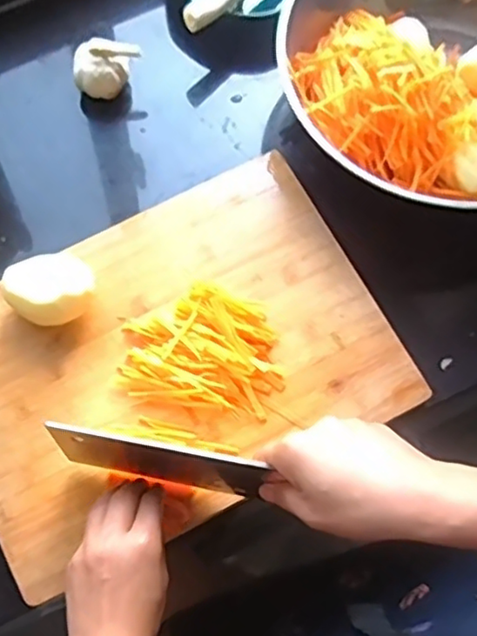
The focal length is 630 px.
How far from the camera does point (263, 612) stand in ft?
2.002

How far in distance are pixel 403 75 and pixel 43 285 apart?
35.8 centimetres

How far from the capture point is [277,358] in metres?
0.544

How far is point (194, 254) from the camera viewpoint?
581mm

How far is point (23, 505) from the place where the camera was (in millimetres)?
481

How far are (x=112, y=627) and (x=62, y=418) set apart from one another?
0.635ft

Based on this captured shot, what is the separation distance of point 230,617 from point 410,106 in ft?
1.660

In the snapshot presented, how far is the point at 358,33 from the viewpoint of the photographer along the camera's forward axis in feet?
2.083

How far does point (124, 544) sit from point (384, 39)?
19.36 inches

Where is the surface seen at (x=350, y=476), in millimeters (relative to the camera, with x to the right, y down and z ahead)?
(66, 95, 370)

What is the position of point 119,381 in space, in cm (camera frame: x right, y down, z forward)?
(-10.1, 5.5, 52.5)

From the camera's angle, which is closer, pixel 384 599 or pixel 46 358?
pixel 46 358

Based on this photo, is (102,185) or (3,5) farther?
(3,5)

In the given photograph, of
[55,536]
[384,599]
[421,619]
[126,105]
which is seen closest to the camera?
[55,536]

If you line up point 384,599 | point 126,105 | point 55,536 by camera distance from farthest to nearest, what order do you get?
point 126,105, point 384,599, point 55,536

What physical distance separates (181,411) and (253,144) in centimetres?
28.6

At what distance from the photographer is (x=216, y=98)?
68.4 centimetres

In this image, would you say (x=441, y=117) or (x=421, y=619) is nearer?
(x=421, y=619)

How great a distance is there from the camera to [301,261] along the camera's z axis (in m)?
0.582

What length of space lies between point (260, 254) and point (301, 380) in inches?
4.82

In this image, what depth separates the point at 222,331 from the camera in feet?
1.736

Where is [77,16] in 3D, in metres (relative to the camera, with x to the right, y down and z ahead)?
(-0.172, -0.307, 0.714)

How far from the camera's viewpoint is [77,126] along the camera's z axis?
66.2cm
